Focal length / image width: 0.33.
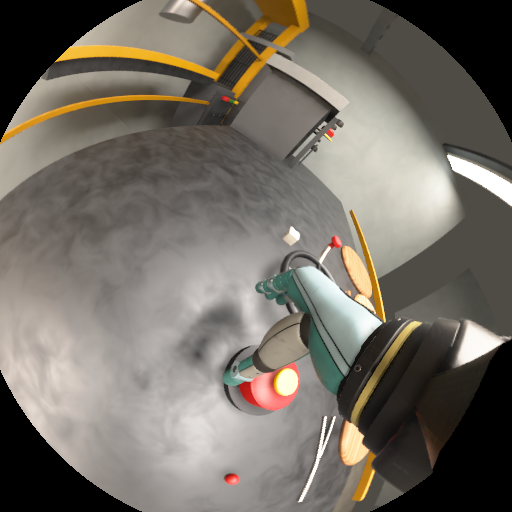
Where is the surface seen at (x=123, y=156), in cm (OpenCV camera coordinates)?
(-29.9, -22.4, 25.0)

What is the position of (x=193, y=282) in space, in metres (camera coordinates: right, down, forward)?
(-0.090, 0.038, 0.229)

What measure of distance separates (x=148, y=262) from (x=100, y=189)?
0.583ft

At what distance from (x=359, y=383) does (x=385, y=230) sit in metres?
2.958

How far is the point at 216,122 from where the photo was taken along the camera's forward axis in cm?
141.0

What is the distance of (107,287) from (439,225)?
11.969ft

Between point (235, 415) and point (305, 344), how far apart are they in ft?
0.595

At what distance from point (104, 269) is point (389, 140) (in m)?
2.734

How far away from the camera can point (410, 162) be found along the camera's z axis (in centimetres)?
136.2

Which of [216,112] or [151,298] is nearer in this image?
[151,298]

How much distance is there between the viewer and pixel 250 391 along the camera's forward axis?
0.149 meters

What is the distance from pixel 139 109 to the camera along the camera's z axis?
1.032 m

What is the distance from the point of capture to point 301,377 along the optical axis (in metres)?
0.238

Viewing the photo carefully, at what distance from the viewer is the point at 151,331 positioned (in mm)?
160

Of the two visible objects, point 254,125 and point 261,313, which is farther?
point 254,125

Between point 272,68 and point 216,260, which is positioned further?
point 272,68

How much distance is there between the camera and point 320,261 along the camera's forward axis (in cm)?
37.8

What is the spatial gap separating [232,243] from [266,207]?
19.8cm

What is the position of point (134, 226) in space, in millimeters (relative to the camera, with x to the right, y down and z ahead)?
(-186, -45, 210)

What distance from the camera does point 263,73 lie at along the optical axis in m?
1.013

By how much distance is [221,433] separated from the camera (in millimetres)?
126

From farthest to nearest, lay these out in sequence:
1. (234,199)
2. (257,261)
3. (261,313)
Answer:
1. (234,199)
2. (257,261)
3. (261,313)

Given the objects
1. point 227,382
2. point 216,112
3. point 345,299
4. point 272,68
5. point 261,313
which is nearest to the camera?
point 345,299
